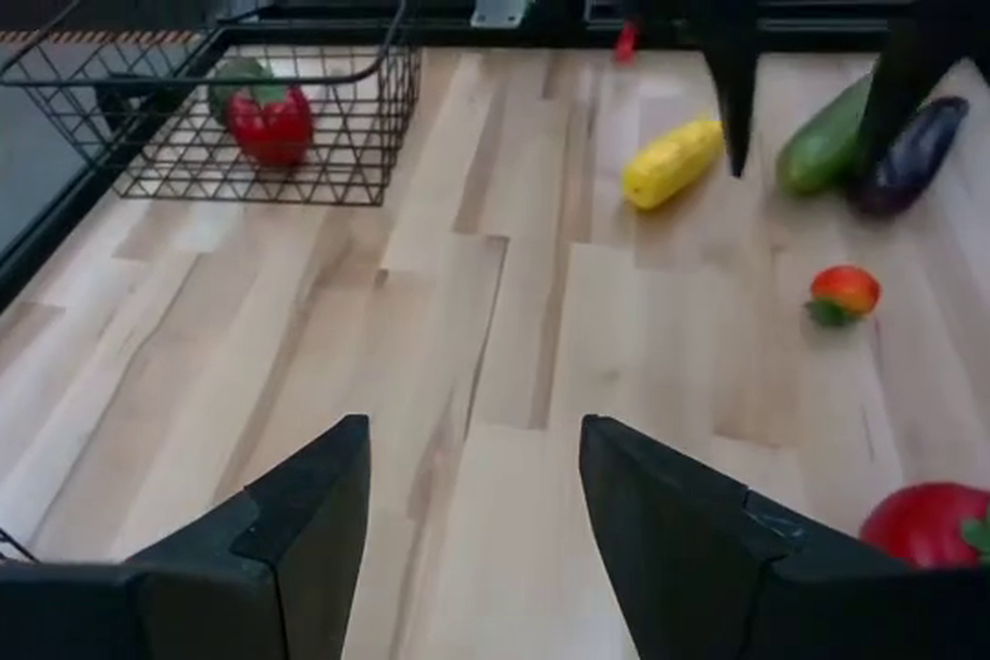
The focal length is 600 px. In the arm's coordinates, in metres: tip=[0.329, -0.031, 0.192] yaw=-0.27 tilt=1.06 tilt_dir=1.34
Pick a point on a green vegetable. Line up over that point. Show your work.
Green vegetable: pixel (814, 158)
Spot straight below the gripper: below the image
Offset right in the image ≈ 0.247 m
Offset up in the image ≈ 0.299 m
Image right, in the arm's axes = (cos(yaw), sin(yaw)) = (cos(-0.27), sin(-0.27)) = (0.964, -0.267)
Image up, in the arm's axes = (-sin(yaw), cos(yaw)) = (0.267, 0.964)
Move = offset right · image right + offset up · image up = 0.247 · (0.964, -0.267) + 0.299 · (0.267, 0.964) = (0.318, 0.222) m
Target = tip + move = (0.329, -0.031) + (0.318, 0.222) = (0.647, 0.191) m
Length of the move = √(0.318² + 0.222²) = 0.388 m
Lined up to begin with (within 0.02 m)? 0.388 ≥ 0.02, so no
